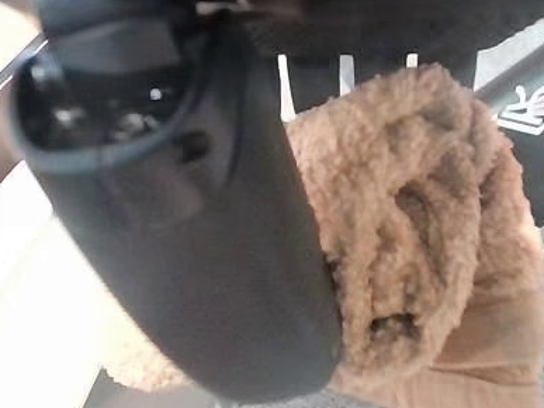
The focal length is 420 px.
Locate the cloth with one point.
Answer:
[439, 187]

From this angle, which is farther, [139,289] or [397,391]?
[397,391]

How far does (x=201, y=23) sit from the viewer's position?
0.057 metres

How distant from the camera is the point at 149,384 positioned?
0.485ft

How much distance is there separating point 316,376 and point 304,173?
3.9cm

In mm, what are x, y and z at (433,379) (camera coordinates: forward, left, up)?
(93, -36, -39)

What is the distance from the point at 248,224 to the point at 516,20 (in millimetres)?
49

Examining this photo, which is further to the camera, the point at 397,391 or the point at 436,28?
the point at 397,391

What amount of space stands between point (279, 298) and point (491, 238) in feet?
0.158

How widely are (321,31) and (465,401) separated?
86 mm

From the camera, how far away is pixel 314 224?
75 millimetres

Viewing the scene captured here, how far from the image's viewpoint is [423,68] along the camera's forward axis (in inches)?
2.93

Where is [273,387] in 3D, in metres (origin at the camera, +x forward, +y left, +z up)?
(0.084, -0.001, -0.035)

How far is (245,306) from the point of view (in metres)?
0.069

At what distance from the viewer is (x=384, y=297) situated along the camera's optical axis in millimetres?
81

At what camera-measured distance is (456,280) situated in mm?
78

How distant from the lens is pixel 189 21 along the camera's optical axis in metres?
0.056

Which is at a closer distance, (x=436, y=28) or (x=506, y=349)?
(x=436, y=28)
